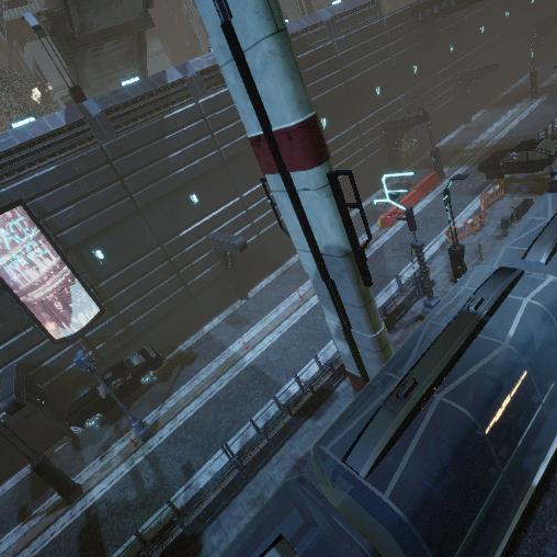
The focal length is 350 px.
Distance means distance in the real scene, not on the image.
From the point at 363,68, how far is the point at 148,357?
1008 inches

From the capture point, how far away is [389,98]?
2911cm

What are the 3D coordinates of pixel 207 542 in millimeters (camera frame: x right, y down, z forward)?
(-2281, 8324, 11450)

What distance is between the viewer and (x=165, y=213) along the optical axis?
19682 millimetres

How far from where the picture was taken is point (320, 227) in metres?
9.38

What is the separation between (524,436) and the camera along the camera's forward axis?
8.13 metres

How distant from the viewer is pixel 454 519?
259 inches

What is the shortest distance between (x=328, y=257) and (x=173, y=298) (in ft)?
43.9

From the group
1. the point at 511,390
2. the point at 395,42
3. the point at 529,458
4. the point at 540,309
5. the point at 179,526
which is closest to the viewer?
the point at 511,390

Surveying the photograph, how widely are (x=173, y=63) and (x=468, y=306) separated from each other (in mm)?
54375

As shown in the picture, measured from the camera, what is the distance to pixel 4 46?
34.4 meters

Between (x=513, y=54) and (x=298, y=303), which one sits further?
(x=513, y=54)

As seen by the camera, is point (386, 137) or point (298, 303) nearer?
point (298, 303)

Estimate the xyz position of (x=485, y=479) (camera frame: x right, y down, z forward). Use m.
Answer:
(4.66, 4.54, 8.41)

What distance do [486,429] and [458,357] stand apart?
1.36 meters

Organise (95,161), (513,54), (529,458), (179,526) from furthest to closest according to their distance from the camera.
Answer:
(513,54) > (95,161) > (179,526) > (529,458)

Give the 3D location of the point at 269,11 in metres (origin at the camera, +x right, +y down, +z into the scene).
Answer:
(-0.20, -5.38, 6.80)

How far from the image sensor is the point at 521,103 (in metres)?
34.5

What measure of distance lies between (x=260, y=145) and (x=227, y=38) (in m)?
2.49

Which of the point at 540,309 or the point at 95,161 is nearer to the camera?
the point at 540,309

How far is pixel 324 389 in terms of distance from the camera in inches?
556

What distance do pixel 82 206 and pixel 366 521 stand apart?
17.2 metres

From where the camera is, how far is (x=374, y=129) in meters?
28.4
